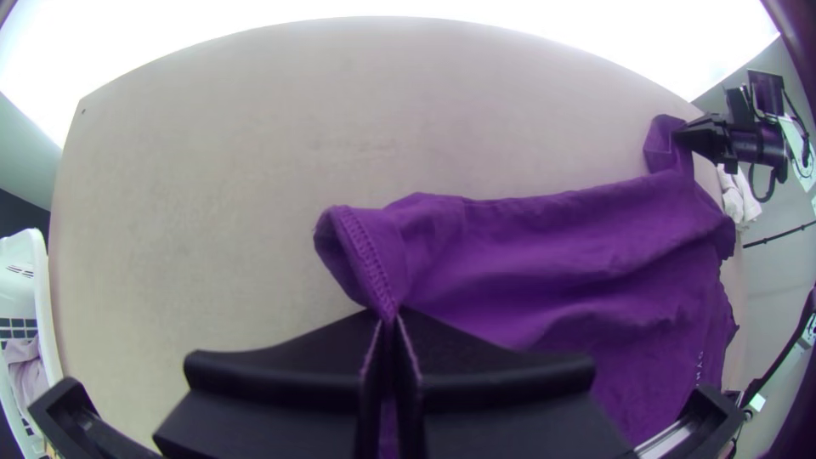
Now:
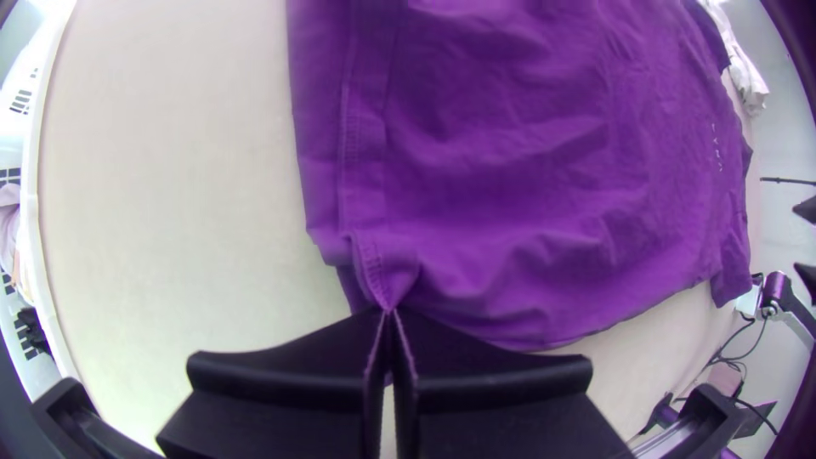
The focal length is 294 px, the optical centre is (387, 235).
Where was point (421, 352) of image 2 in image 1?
on the gripper
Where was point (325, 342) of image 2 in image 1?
on the gripper
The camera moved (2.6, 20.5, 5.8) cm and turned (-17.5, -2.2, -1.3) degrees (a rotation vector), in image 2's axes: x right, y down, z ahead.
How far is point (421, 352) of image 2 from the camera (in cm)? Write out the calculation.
In image 1: it moves with the camera, so can't triangulate
Estimated depth ≈ 5.6 cm
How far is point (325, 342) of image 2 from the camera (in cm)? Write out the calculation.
In image 1: it moves with the camera, so can't triangulate
Estimated depth ≈ 6.4 cm
